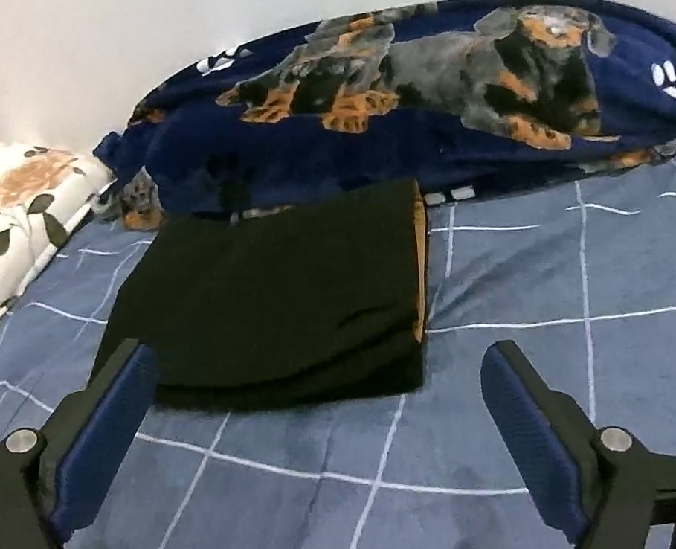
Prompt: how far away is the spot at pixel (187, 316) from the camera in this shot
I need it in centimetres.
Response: It's about 36.5 cm away.

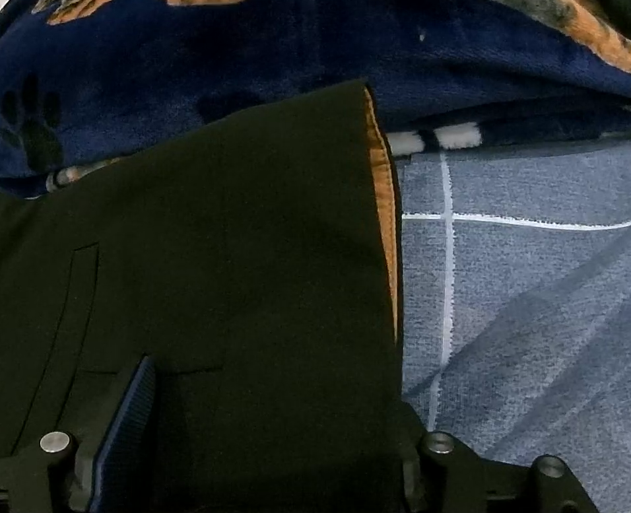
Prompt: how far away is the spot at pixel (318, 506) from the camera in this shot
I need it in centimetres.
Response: It's about 7.2 cm away.

